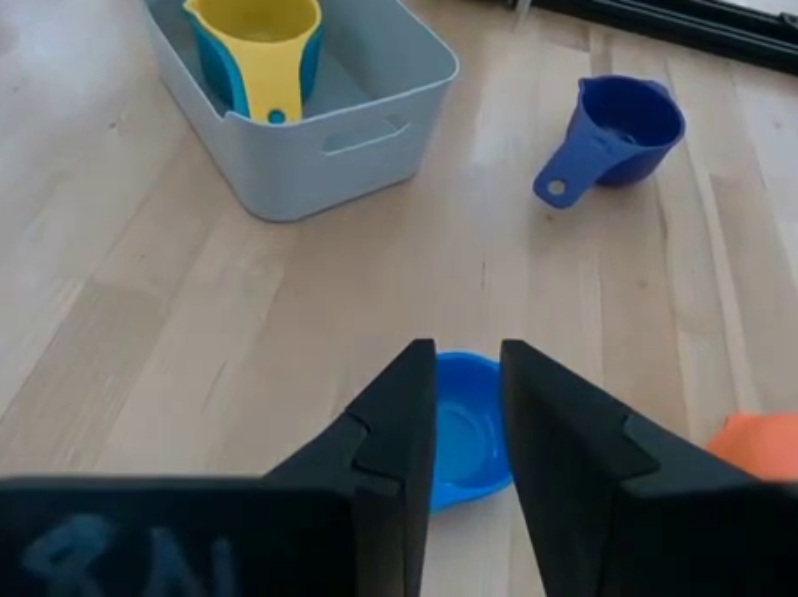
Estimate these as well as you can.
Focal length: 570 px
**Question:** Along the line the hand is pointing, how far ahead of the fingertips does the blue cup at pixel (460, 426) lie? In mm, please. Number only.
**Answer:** 132

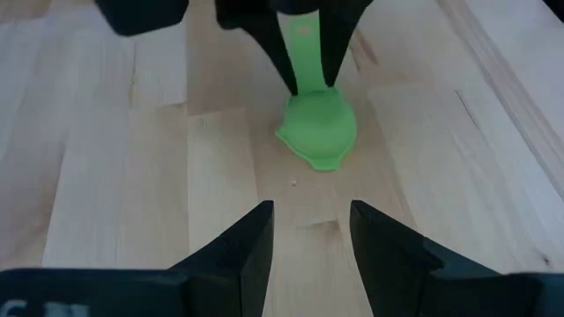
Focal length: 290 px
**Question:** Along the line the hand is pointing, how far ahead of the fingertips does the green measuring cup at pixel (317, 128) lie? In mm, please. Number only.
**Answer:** 86

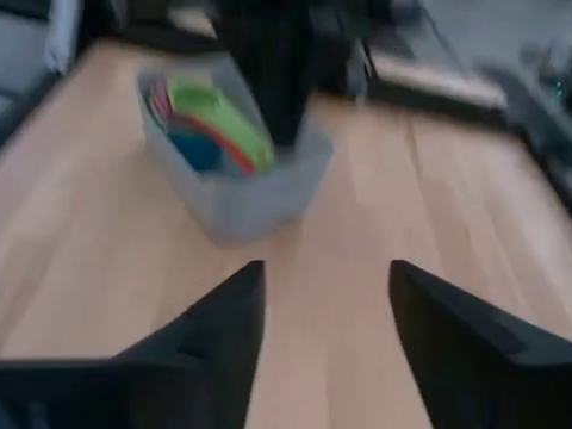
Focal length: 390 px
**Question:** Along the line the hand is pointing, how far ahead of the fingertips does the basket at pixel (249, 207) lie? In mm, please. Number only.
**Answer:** 231

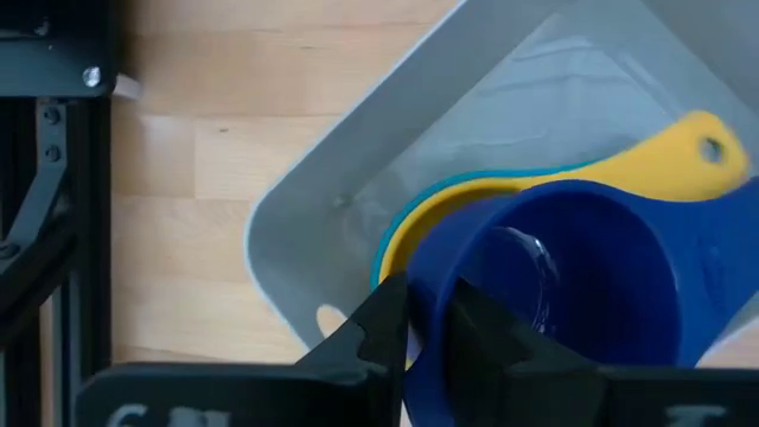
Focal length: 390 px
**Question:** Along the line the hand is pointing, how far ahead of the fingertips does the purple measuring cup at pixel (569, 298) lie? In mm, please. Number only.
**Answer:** 31

